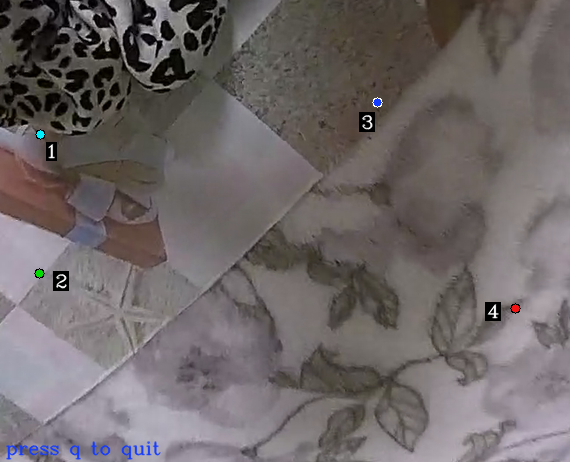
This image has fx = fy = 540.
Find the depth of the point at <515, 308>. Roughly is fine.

219 millimetres

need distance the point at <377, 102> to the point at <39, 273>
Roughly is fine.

141 millimetres

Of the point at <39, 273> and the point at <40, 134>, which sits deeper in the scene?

the point at <39, 273>

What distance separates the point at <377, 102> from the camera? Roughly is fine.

170 millimetres

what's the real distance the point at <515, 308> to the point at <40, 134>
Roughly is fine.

202 millimetres

